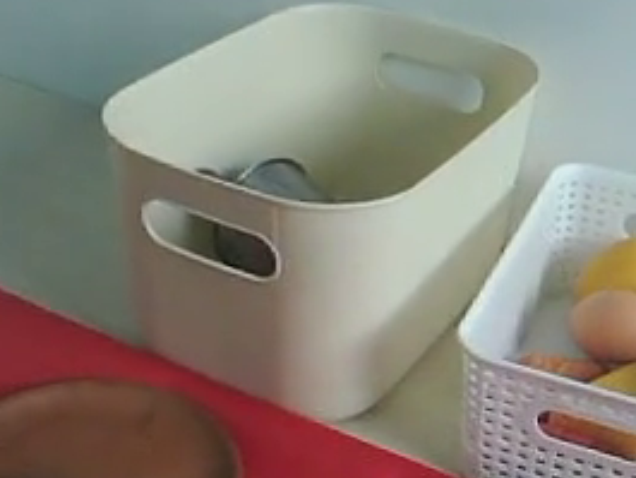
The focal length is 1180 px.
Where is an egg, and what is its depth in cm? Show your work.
Location: (615, 323)
Opposite edges: (618, 291), (618, 363)
Size in pixels = 363 - 291 = 72 px
Real size ~ 4.0 cm
Depth = focal length * real size / size in pixels = 1180 * 4.0 / 72 = 65.6 cm
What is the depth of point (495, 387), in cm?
55.5
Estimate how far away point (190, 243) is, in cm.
60.9
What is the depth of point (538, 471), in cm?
57.8
